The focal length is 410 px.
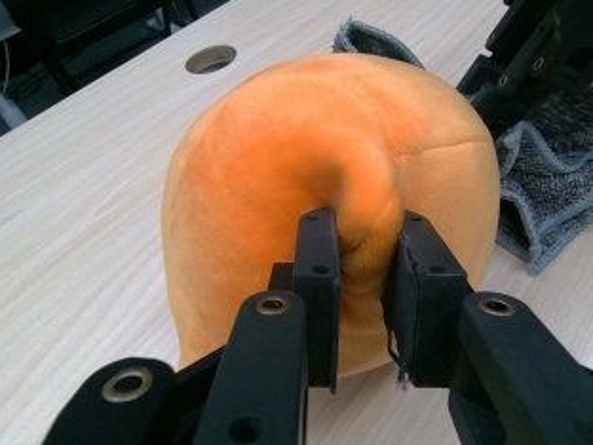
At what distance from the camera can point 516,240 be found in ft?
0.664

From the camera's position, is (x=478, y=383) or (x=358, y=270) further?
(x=358, y=270)

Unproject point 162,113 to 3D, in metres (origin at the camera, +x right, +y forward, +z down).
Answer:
(-0.110, 0.349, -0.090)

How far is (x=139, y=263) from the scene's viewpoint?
249mm

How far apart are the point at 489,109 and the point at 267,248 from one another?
13.2cm

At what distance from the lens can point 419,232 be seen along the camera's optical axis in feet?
0.303

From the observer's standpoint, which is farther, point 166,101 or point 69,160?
point 166,101

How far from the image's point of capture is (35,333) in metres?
0.232

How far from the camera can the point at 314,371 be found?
7.9 centimetres

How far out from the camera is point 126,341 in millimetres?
217

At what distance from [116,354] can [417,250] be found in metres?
0.183

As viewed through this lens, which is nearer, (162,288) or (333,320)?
(333,320)

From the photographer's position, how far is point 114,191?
29.7 centimetres

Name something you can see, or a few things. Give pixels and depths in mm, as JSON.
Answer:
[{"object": "orange cushion", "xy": [331, 174], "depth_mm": 100}]

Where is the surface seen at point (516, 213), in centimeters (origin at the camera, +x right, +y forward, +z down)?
(11.5, 20.7, -0.4)

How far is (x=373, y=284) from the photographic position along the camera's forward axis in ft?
0.329

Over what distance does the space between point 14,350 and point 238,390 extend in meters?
0.229

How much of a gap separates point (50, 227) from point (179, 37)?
252 mm
